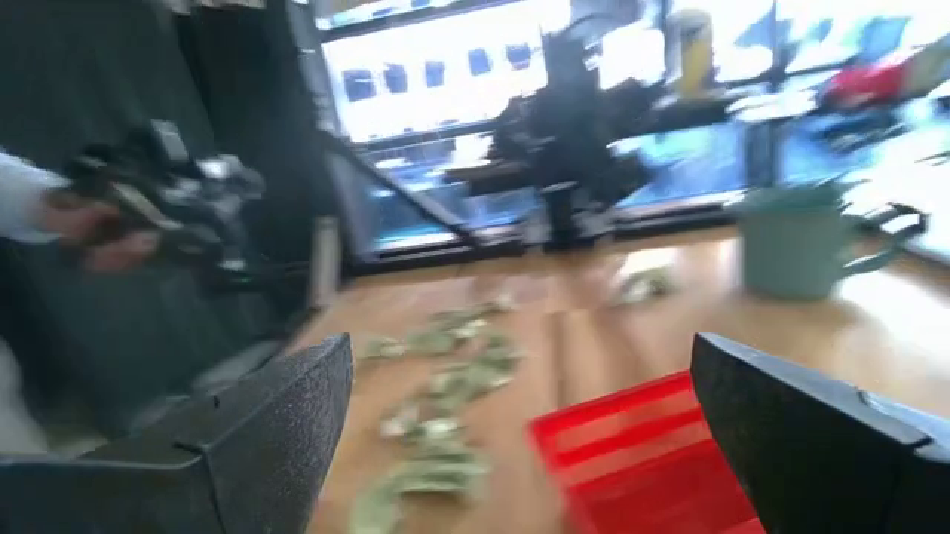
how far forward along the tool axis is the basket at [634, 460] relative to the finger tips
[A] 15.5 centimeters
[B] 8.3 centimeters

[A]

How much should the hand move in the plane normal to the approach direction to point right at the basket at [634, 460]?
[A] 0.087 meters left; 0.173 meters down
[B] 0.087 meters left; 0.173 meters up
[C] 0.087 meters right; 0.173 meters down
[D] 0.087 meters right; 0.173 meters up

[C]

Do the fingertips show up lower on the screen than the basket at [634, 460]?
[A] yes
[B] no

[B]

